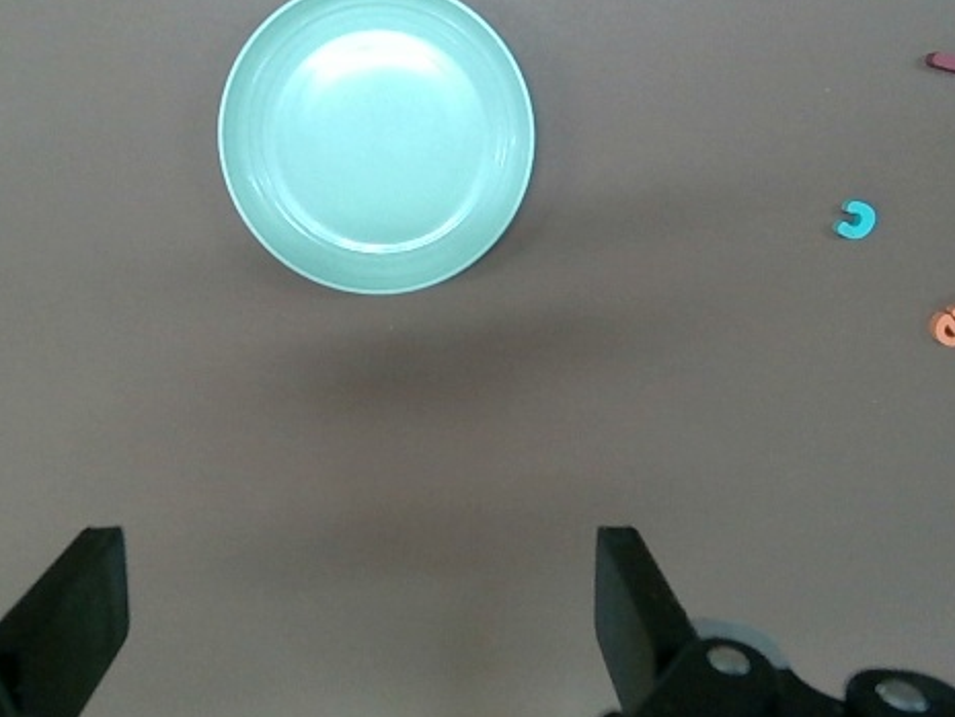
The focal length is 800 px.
the mint green plate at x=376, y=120 vertical offset from gripper line, gripper frame ... up 11.0 cm
fingertip approach offset of the mint green plate ... 35.7 cm
